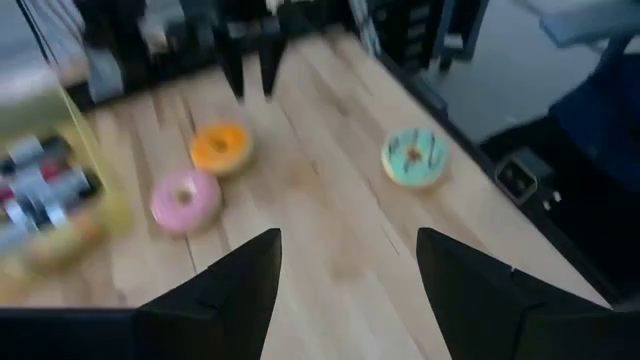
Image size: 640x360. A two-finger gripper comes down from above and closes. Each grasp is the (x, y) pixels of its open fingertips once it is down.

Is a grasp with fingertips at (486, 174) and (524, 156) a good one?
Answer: Yes

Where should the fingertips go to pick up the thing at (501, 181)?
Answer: [[504, 199], [564, 173]]

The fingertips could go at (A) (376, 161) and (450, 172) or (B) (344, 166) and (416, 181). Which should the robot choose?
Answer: A

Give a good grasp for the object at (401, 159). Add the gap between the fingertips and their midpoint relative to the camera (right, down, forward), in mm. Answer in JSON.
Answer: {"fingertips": [[378, 155], [450, 172]], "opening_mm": 90, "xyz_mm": [113, -24, 404]}

